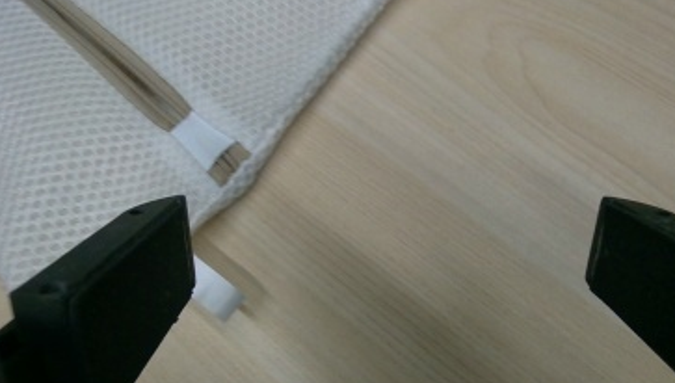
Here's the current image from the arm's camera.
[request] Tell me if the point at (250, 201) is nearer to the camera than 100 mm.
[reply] no
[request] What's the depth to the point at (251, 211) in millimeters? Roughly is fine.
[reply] 149 mm
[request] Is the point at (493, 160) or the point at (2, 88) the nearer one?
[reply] the point at (493, 160)
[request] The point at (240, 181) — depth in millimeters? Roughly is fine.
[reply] 151 mm
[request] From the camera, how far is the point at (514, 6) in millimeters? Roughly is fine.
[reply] 158 mm
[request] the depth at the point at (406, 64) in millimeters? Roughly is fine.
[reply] 157 mm
